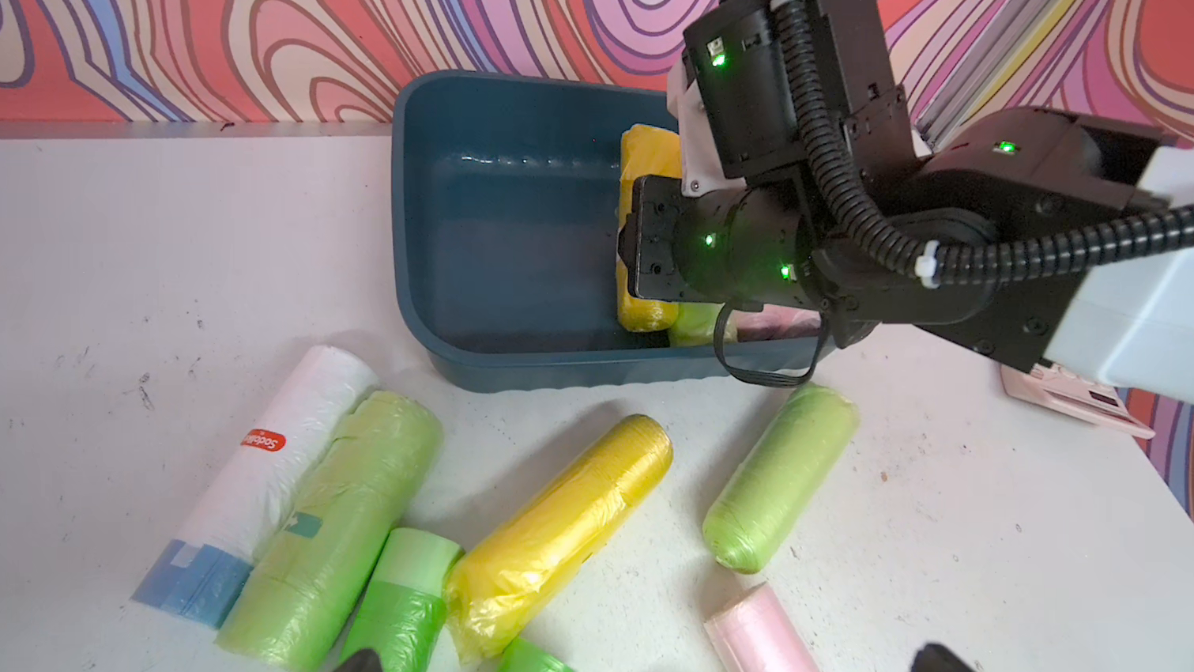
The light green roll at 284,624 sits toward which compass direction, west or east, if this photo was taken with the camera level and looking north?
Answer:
west
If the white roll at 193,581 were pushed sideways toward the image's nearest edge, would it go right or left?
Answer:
left
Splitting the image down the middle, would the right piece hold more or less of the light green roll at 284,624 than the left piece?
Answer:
less
